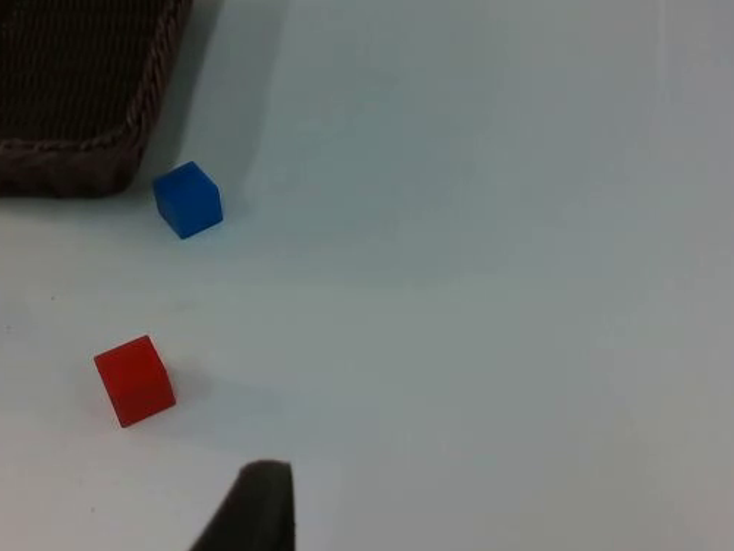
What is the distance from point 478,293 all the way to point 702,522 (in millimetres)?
162

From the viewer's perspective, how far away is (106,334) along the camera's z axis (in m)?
0.485

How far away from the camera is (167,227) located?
0.537 m

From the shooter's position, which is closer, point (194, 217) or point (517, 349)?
point (517, 349)

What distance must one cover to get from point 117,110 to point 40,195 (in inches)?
3.41

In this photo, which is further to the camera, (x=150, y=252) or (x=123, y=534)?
(x=150, y=252)

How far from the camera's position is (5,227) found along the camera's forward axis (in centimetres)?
53.8

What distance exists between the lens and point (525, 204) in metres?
0.549

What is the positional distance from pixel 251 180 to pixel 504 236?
0.162 m

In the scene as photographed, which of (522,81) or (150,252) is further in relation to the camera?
(522,81)

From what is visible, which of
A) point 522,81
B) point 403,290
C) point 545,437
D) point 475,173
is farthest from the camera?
point 522,81

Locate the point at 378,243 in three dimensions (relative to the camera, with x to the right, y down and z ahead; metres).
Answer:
(0.007, -0.019, 0.529)

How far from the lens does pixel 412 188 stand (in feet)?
1.834

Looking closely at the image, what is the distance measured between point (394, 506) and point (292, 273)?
0.509ft

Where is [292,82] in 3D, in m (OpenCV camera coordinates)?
(-0.053, -0.136, 0.629)

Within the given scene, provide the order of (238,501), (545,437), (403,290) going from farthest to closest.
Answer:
(403,290) → (545,437) → (238,501)

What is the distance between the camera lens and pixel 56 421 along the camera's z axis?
449mm

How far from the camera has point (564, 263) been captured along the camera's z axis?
20.42 inches

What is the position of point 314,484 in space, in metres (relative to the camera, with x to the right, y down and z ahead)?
(-0.025, 0.100, 0.427)

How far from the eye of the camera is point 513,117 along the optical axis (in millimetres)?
602

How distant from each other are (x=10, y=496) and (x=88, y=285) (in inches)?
5.19

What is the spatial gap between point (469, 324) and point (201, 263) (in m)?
0.159

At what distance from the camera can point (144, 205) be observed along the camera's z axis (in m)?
0.549
